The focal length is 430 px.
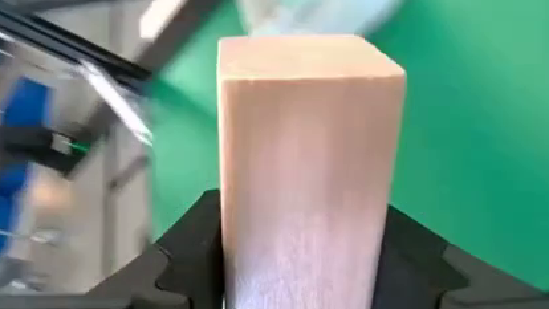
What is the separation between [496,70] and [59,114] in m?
3.853

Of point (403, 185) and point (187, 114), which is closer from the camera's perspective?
point (403, 185)

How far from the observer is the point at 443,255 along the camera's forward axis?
0.073m

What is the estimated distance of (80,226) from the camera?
2722 mm

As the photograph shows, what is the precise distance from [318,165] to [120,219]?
2.477m

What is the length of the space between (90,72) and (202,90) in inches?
7.72

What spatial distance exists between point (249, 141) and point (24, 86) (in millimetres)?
4074

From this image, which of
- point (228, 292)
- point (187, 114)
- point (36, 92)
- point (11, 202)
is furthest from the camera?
point (36, 92)

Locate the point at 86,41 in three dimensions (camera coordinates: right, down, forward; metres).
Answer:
(-0.275, -0.165, 0.599)

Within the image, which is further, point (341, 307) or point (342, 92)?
point (341, 307)

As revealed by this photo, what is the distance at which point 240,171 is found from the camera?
0.245 ft

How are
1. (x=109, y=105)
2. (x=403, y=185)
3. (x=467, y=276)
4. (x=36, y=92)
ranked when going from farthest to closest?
(x=36, y=92) > (x=109, y=105) > (x=403, y=185) > (x=467, y=276)

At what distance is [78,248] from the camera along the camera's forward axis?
2629mm

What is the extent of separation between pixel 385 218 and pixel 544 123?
8.85 inches

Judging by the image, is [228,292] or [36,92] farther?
[36,92]

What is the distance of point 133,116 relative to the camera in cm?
61.3

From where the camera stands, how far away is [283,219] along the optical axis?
8.0 cm

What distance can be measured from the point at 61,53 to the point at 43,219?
9.347ft

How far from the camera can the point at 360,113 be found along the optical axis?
2.85 inches

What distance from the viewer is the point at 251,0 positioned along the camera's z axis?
1.445ft

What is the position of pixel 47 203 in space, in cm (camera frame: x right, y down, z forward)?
(-168.1, 36.3, 304.8)

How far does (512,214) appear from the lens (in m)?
0.258

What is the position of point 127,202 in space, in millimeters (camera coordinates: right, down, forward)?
(-820, 265, 2346)
